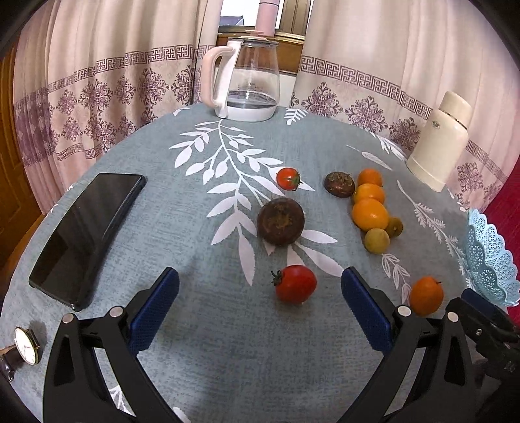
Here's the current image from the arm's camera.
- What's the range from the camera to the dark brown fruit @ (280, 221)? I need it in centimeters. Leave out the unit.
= 16.8
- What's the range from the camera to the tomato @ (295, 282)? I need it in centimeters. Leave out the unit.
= 12.7
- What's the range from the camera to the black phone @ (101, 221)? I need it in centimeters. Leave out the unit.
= 14.6
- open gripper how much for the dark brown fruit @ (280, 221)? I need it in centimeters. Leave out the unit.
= 4.2
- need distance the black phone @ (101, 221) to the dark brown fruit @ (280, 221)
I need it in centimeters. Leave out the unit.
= 16.7
